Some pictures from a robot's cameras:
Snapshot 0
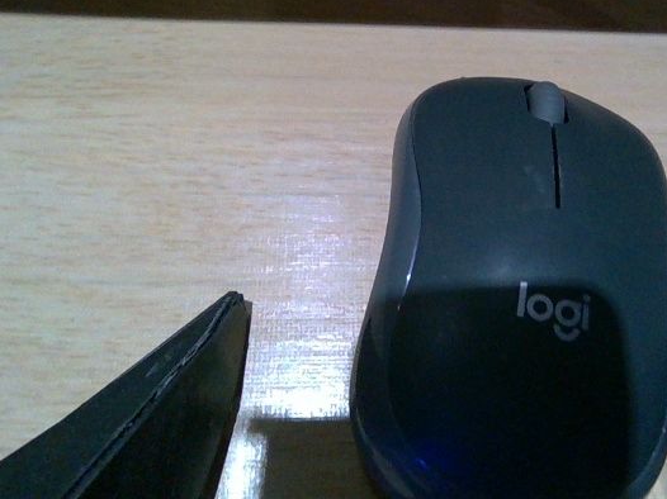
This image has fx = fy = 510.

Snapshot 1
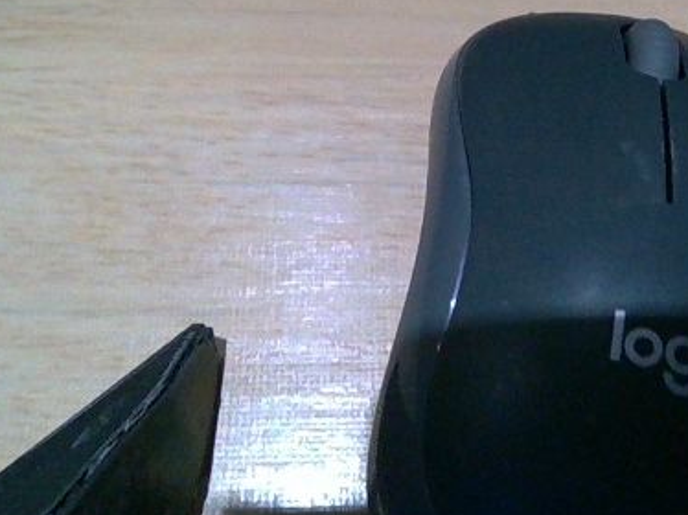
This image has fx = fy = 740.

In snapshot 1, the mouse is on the right.
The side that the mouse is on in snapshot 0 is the right.
